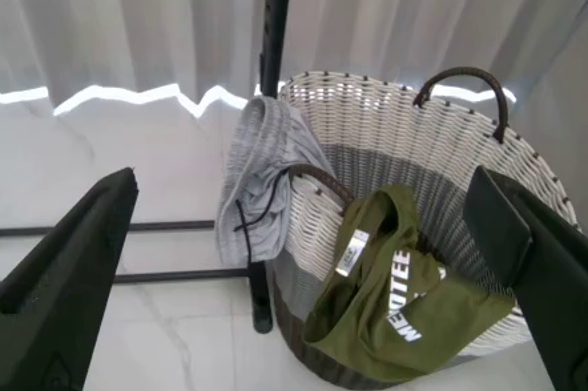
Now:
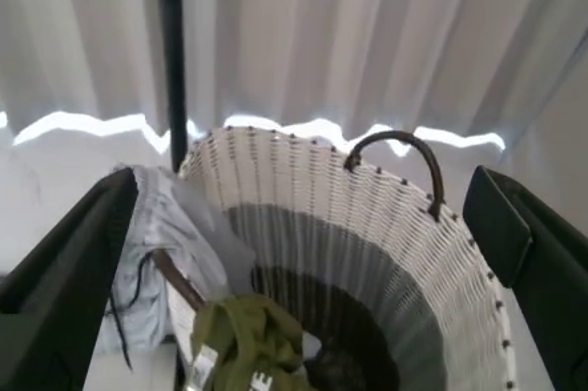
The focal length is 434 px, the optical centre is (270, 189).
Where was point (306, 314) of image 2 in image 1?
hidden
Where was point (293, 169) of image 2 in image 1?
[362, 109]
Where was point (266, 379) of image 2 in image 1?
[405, 254]
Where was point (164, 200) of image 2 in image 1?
[295, 125]
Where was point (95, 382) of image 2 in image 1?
[182, 314]
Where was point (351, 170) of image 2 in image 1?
[420, 106]
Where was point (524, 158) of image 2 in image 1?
[537, 110]
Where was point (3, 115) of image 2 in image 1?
[43, 88]
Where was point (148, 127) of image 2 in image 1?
[182, 95]
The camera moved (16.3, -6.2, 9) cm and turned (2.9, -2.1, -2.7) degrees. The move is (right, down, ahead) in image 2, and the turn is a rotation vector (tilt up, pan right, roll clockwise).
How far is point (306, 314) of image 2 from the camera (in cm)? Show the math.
In image 1: hidden, so can't triangulate
Estimated depth ≈ 85.9 cm
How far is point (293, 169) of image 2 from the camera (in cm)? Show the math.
In image 1: (362, 109)
Lens distortion: small
Without the rotation = (362, 109) rotated by (-2.9, 2.1, 2.7) degrees = (381, 136)
Shift in x = 381 - 293 = 88 px
Pixels from centre = 381 - 270 = 111 px
Depth = (focal length · move right - pixels from centre · move ahead) / shift = (434 · 16.3 - 111 · 9) / 88 = (7074.2 - 999) / 88 = 6075.2 / 88 = 69.0 cm
